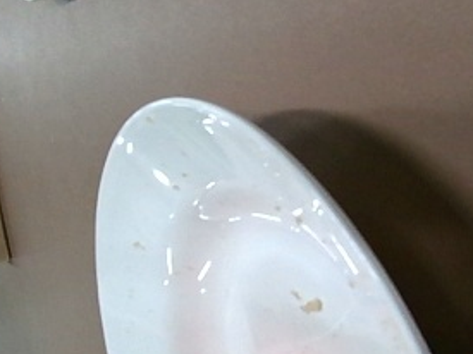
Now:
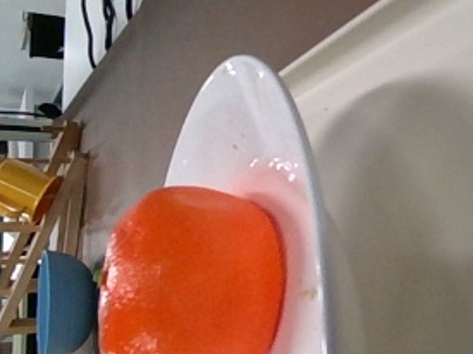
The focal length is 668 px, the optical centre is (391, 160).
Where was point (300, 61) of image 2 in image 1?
out of view
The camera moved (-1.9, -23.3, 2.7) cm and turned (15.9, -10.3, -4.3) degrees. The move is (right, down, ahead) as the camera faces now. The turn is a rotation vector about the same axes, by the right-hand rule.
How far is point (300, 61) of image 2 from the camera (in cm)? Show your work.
Match in image 1: out of view, so can't triangulate
Depth by eye: about 29.0 cm
